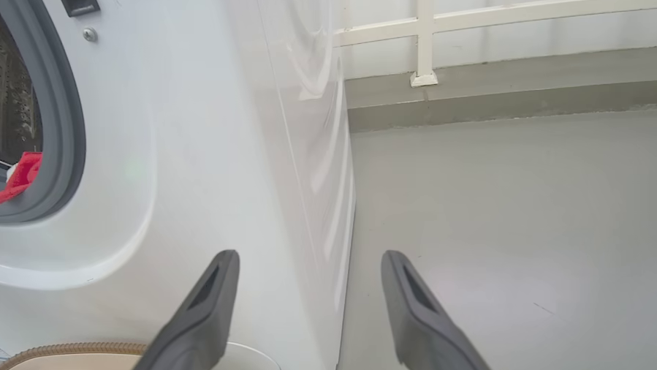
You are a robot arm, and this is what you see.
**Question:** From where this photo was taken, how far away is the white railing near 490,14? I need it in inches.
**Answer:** It's 36.6 inches away.

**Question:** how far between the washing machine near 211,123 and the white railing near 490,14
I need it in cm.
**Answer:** I'd say 91.9 centimeters.

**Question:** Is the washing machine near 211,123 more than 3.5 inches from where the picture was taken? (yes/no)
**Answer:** yes

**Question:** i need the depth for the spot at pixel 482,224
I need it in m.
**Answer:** 0.618 meters.

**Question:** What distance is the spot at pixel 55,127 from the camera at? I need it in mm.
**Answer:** Estimated at 244 millimeters.

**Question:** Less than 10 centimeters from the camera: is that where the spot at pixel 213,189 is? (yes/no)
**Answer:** no

